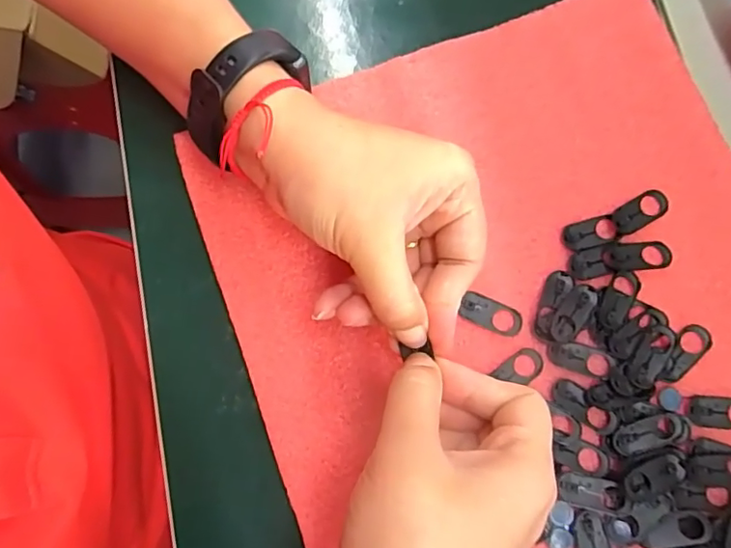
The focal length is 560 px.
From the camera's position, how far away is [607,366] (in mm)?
267

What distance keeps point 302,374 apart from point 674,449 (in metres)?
0.171

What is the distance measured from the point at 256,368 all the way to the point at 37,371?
0.092 m

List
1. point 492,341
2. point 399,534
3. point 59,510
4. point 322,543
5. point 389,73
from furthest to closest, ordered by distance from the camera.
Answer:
point 389,73 → point 492,341 → point 322,543 → point 59,510 → point 399,534

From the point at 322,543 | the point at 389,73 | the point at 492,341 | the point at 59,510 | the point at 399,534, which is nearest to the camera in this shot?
the point at 399,534

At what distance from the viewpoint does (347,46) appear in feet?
0.998

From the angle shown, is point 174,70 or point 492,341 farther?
point 492,341

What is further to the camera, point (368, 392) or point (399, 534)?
point (368, 392)

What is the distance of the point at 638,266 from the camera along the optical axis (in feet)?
0.911

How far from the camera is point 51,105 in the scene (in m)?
0.647

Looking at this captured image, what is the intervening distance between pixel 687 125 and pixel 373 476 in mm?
244

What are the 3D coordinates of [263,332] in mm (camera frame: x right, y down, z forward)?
(-49, 28, 261)

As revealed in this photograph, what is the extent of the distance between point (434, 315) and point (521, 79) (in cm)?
14.6

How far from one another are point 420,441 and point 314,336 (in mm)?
88

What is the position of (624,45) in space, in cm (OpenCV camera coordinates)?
(13.6, -12.0, 30.8)

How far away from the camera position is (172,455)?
0.841 ft

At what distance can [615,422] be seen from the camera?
0.258 metres

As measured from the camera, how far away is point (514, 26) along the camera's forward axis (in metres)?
0.305

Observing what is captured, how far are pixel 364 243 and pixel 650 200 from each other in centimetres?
16.3

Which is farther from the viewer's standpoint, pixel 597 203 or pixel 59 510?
pixel 597 203

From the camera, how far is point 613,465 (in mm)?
257

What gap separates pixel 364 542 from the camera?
0.585ft

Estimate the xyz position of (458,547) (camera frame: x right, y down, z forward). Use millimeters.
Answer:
(29, 87, 177)
